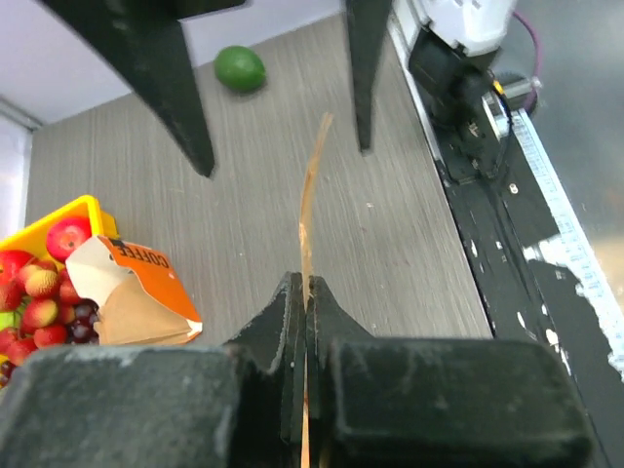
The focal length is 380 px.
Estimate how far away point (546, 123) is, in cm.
48.6
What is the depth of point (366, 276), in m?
0.492
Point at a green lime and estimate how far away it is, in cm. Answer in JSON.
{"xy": [239, 67], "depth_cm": 59.1}
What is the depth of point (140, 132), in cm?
67.9
